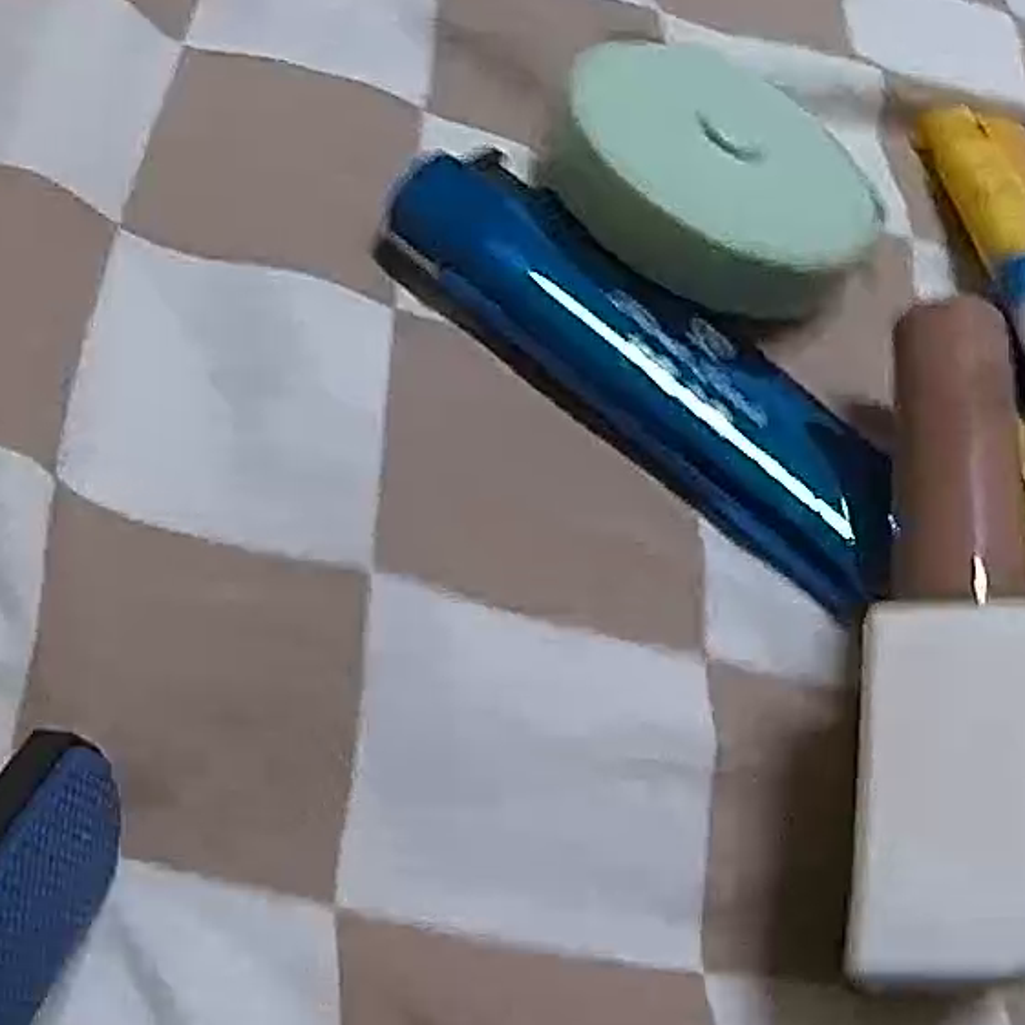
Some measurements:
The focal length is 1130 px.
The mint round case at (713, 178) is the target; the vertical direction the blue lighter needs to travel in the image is up.
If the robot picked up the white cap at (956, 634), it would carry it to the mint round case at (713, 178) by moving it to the left in the frame.
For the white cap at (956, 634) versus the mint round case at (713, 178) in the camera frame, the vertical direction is down.
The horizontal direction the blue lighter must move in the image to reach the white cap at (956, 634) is right.
